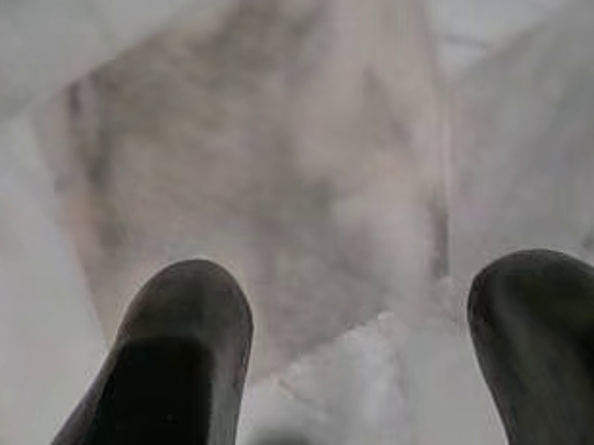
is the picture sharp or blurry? pretty blurry, low detail
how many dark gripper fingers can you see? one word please two
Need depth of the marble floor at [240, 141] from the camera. 622 mm.
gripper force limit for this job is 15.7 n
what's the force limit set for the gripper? 15.7 n
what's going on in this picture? two dark, rounded gripper fingers reach in from the bottom over a blurry surface with grey, white and brownish patches that looks like tile or stone.
